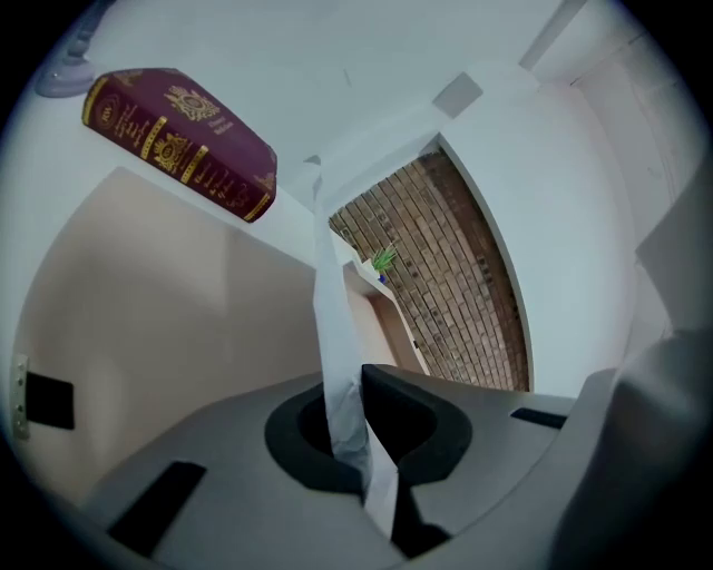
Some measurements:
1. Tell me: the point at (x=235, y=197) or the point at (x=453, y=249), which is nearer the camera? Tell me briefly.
The point at (x=235, y=197) is nearer.
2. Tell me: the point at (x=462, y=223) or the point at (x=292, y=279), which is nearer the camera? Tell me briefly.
The point at (x=292, y=279) is nearer.
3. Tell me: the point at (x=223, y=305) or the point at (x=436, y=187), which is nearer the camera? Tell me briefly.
The point at (x=223, y=305) is nearer.
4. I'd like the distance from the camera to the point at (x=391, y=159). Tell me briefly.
Roughly 71.8 centimetres.
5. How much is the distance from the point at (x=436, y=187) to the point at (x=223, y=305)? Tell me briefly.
My estimate is 106.0 centimetres.
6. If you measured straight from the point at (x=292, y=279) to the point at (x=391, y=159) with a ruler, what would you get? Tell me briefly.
Around 84.5 centimetres, point to point.
